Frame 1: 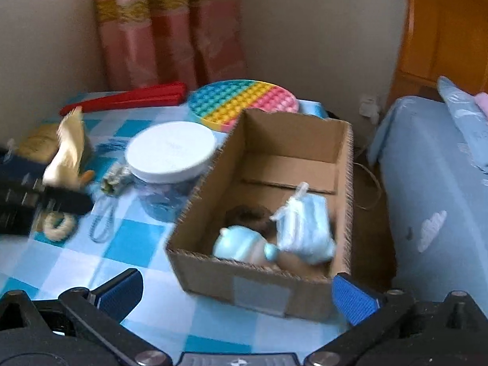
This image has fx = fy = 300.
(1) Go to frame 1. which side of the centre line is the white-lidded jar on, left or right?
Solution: left
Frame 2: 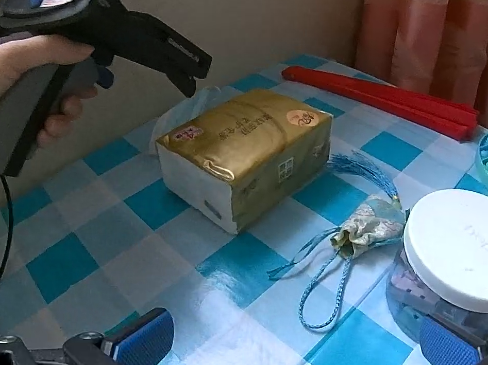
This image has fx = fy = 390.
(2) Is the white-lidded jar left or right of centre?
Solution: right
